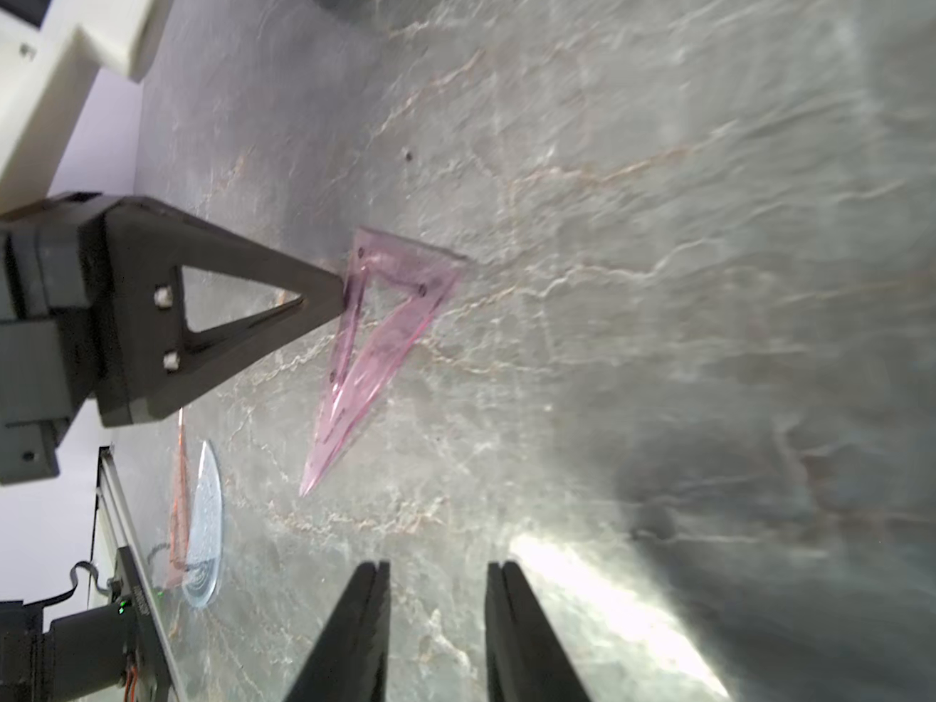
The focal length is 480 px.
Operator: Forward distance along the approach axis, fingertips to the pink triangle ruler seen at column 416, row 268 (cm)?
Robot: 10 centimeters
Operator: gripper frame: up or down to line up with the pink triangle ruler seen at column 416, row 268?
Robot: up
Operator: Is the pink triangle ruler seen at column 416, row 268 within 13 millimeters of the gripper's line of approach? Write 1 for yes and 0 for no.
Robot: 0
